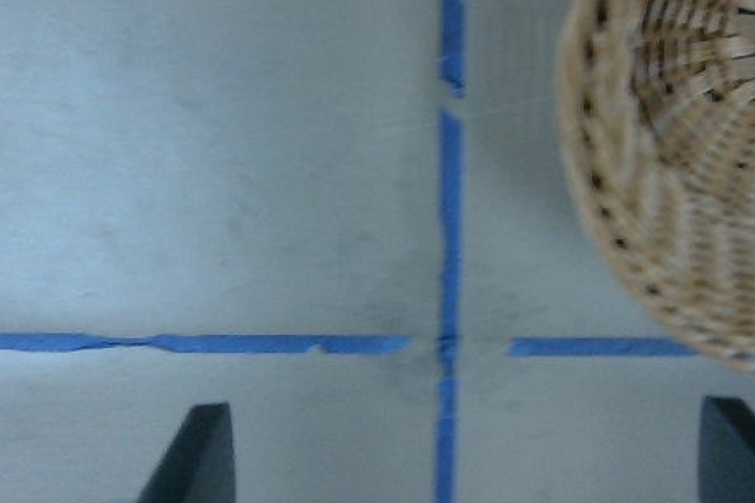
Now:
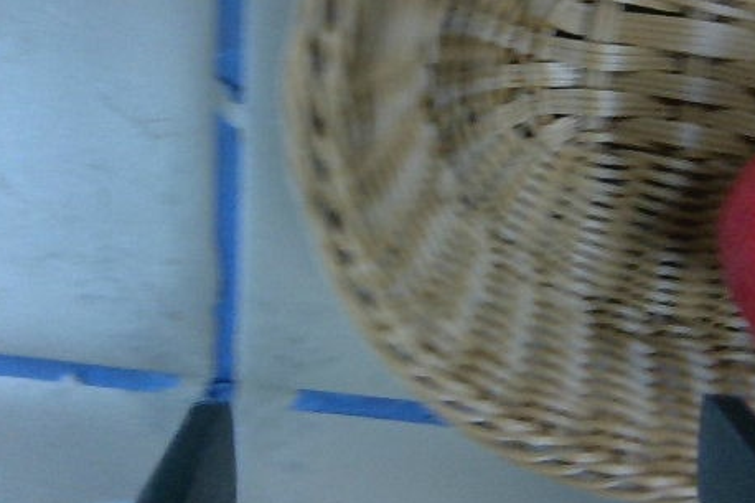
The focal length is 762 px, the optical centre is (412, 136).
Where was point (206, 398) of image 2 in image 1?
[434, 353]
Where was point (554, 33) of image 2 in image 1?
[738, 11]
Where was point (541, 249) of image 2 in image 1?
[728, 194]
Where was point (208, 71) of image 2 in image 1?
[433, 73]
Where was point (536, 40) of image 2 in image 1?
[723, 19]
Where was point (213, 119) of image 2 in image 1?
[438, 113]
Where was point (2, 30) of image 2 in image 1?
[256, 56]
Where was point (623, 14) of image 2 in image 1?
out of view
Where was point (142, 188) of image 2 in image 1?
[379, 179]
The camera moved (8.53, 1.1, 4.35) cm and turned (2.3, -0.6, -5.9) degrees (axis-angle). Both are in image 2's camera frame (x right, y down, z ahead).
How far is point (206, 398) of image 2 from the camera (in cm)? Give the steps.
Same point in image 1: (434, 353)
Lens distortion: small
Corrected for the turn = (434, 353) rotated by (-2.3, 0.6, 5.9) degrees = (418, 388)
Shift in x = 418 − 206 = 212 px
Pixels from centre = 418 − 412 = 6 px
Depth = (focal length × move right − pixels from centre × move ahead) / shift = (762 × 8.53 − 6 × 4.35) / 212 = (6499.86 − 26.1) / 212 = 6473.76 / 212 = 30.5 cm
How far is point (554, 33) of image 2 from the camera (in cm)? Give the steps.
Same point in image 1: (738, 11)
Lens distortion: small
Corrected for the turn = (738, 11) rotated by (-2.3, 0.6, 5.9) degrees = (755, 76)
Shift in x = 755 − 554 = 201 px
Pixels from centre = 755 − 412 = 343 px
Depth = (focal length × move right − pixels from centre × move ahead) / shift = (762 × 8.53 − 343 × 4.35) / 201 = (6499.86 − 1492.05) / 201 = 5007.81 / 201 = 24.9 cm
